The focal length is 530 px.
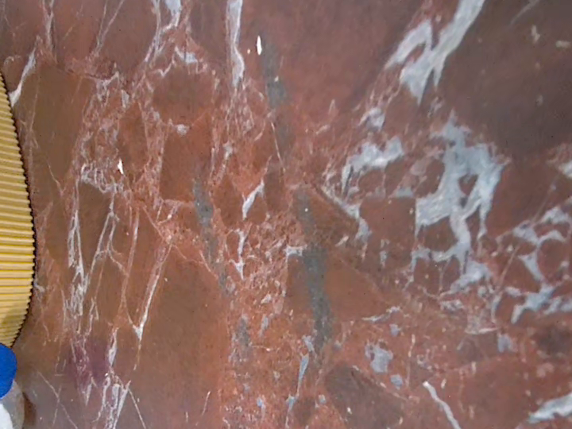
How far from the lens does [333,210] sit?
0.167m

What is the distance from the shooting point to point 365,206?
15.8 centimetres

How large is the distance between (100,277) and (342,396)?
16.3 cm

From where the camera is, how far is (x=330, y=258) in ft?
0.544

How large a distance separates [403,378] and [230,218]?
90 millimetres

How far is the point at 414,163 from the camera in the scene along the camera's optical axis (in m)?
0.148

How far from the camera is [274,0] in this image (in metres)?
0.196

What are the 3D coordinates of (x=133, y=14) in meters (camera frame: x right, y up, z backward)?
(-0.068, 0.081, -0.265)

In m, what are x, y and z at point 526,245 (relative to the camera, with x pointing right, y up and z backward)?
(0.056, -0.007, -0.123)

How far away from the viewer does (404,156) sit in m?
0.151

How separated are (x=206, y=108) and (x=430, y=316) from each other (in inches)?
4.85

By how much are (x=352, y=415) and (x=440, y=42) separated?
0.322 ft

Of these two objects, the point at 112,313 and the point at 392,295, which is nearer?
the point at 392,295

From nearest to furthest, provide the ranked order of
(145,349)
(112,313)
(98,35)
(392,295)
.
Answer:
(392,295) < (145,349) < (112,313) < (98,35)

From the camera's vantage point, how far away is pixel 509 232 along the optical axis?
0.127 meters

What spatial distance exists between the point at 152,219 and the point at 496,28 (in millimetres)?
158

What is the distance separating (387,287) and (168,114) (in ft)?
0.429

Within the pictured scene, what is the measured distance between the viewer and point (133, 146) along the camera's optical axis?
258 mm

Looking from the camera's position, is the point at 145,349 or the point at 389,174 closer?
the point at 389,174

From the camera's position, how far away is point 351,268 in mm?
159

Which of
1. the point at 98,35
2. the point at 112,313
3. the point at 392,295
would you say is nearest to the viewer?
the point at 392,295

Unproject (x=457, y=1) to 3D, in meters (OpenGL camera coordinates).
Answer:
(0.043, 0.048, -0.145)
